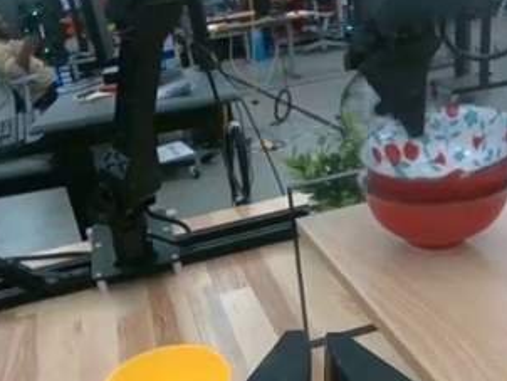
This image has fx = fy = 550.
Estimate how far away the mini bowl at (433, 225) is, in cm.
40.5
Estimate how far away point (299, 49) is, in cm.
535.5
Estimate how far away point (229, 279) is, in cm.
73.6
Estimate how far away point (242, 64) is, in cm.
535.3
